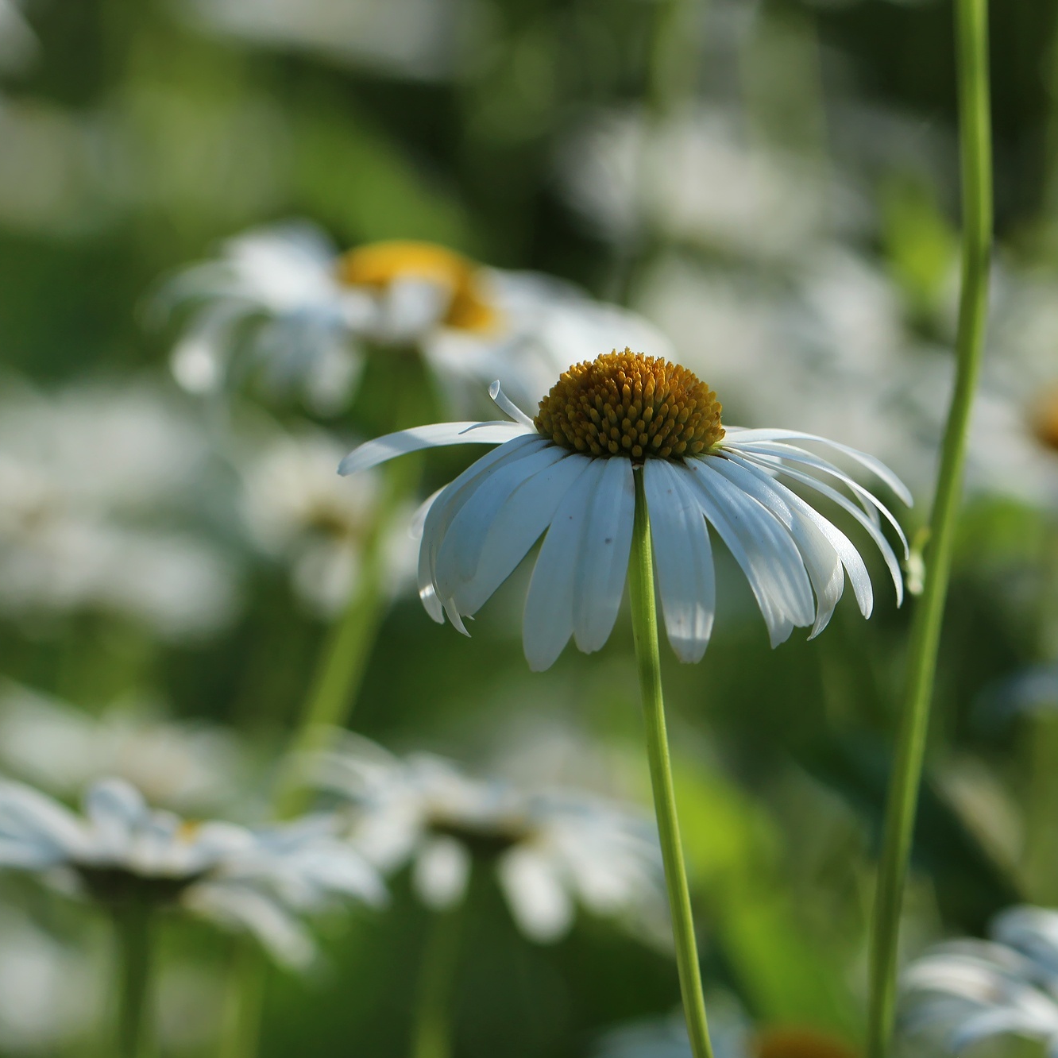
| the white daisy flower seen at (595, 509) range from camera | 18.6 centimeters. |
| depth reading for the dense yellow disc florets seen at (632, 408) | 19.5 centimeters. |
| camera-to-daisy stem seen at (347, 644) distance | 27.2 centimeters. |
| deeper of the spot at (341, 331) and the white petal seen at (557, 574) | The spot at (341, 331). |
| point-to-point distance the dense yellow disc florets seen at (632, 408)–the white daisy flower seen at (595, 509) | 1.4 centimeters. |
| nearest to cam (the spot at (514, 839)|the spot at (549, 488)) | The spot at (549, 488). |
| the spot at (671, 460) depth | 19.6 centimeters. |
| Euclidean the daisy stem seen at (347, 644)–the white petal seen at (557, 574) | 9.3 centimeters. |
